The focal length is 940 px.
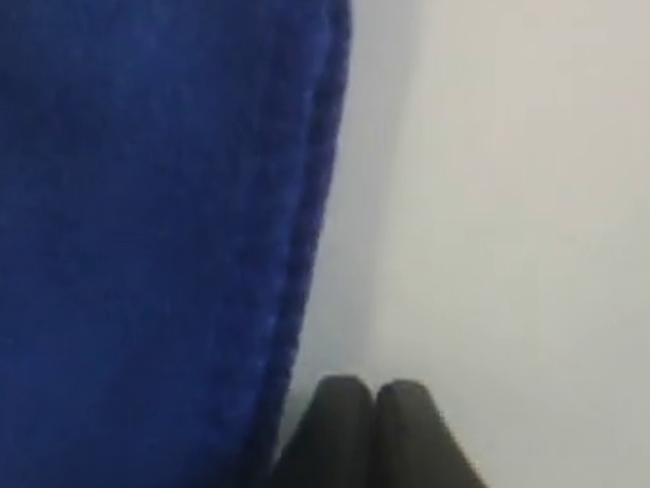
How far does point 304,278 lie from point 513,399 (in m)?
0.036

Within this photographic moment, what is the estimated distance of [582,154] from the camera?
0.421ft

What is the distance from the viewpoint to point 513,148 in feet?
0.422

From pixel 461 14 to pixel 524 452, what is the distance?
6.2 cm

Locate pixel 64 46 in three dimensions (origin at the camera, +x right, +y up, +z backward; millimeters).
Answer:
(-32, 24, -117)

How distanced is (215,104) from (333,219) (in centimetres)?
2.5

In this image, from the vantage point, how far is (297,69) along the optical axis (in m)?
0.117

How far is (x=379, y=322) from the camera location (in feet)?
0.435

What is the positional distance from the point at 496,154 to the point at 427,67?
0.050 feet

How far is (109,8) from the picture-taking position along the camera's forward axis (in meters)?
0.116

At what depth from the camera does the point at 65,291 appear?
0.120 m

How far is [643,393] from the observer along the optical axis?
0.132 metres

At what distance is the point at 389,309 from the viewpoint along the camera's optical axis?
5.21 inches

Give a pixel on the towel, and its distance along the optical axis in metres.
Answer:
(31, 207), 0.120 metres

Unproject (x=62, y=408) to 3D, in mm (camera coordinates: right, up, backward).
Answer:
(-33, -21, -121)
